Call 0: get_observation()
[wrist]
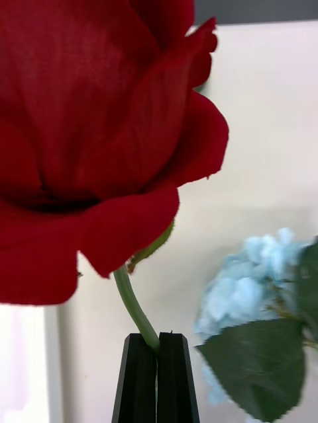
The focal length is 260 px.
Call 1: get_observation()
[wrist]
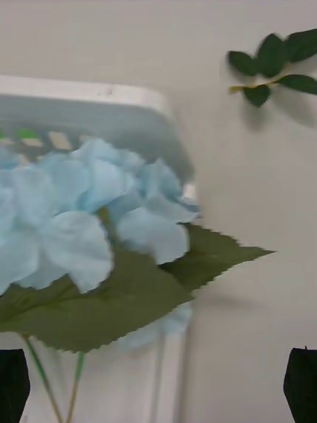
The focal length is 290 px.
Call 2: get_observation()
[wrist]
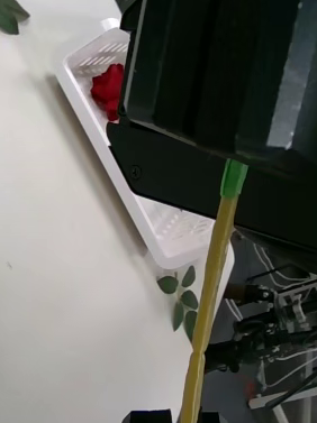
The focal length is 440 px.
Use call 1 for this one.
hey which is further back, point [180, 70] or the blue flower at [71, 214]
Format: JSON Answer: {"result": "point [180, 70]"}
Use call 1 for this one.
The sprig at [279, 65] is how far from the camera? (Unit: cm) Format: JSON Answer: {"result_cm": 31.9}
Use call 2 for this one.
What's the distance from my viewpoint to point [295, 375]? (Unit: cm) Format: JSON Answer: {"result_cm": 308.9}
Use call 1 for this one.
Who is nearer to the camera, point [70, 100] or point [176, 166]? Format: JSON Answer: {"result": "point [70, 100]"}
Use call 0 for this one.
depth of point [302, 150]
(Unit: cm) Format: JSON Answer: {"result_cm": 29.2}
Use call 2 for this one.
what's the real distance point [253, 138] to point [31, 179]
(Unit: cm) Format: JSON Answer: {"result_cm": 48.0}
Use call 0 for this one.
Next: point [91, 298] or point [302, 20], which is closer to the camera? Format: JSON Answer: {"result": "point [91, 298]"}
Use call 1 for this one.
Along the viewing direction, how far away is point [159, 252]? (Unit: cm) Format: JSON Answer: {"result_cm": 16.6}
